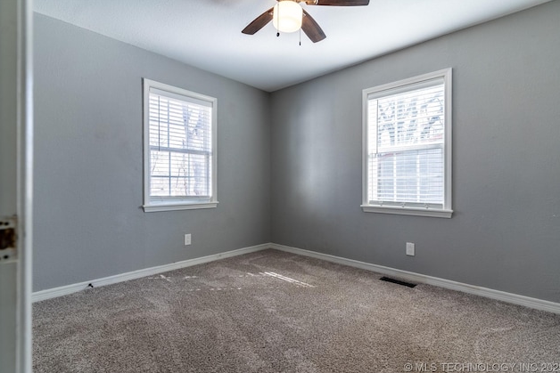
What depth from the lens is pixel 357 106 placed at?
3348mm

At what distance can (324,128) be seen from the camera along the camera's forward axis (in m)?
3.69

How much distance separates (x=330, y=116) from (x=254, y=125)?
3.93 feet

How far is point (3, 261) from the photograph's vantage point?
0.48 metres

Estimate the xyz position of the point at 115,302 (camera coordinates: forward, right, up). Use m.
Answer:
(2.34, -1.41, -0.99)

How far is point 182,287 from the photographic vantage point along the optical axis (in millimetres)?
2689

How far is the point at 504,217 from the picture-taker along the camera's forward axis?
236 cm

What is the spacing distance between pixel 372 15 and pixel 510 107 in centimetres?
143

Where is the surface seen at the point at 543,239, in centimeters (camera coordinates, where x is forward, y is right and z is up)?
(218, 213, -42)

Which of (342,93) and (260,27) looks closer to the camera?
(260,27)

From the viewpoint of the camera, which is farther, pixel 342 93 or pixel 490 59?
pixel 342 93

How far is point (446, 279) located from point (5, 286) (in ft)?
10.3

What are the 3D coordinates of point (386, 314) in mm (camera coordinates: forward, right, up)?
(2115, 831, -1001)

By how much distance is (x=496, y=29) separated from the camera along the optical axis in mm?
2401

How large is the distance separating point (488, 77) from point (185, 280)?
138 inches

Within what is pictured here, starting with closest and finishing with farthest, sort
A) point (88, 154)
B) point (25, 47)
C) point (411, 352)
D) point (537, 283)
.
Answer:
point (25, 47), point (411, 352), point (537, 283), point (88, 154)

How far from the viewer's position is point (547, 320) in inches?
78.8

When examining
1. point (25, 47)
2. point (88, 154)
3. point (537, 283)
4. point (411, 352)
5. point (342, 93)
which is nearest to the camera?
point (25, 47)

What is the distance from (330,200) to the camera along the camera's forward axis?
3.63 meters

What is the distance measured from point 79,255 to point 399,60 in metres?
3.81

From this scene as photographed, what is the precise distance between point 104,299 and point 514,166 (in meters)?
3.71

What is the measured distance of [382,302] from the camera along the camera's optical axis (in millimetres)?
2343

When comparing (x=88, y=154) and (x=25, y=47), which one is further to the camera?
(x=88, y=154)
